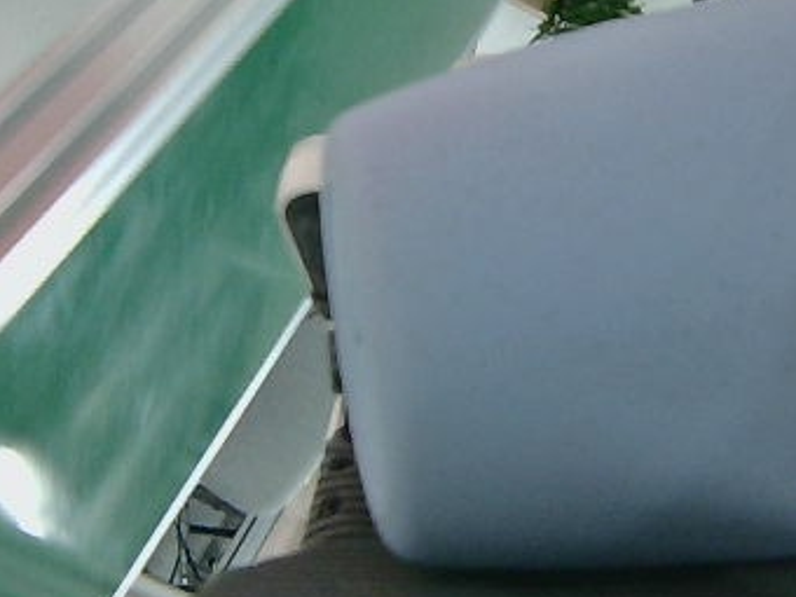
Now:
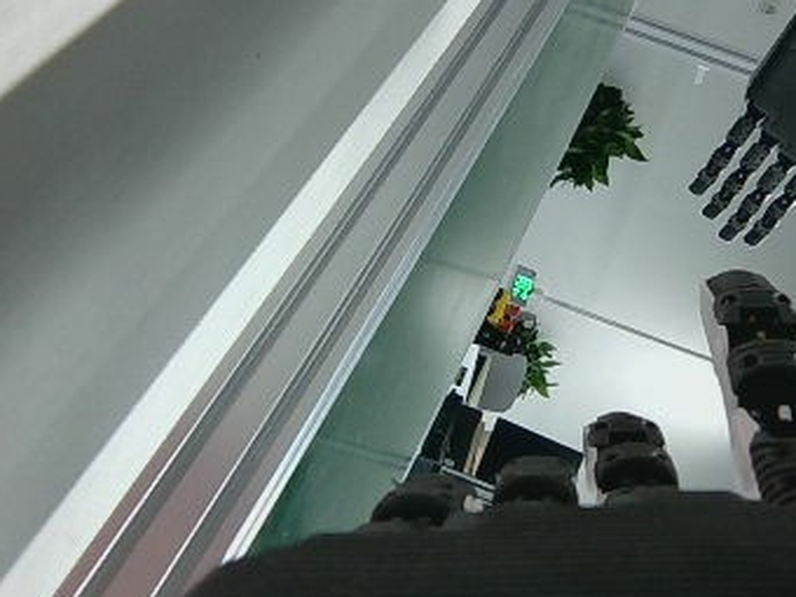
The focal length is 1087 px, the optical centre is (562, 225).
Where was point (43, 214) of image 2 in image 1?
out of view
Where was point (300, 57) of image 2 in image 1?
out of view
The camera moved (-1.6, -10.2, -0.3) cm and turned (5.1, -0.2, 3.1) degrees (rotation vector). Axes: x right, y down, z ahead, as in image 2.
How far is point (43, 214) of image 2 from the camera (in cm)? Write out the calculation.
In image 1: out of view, so can't triangulate
Estimated depth ≈ 51.1 cm
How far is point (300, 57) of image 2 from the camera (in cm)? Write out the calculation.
In image 1: out of view, so can't triangulate
Estimated depth ≈ 76.6 cm
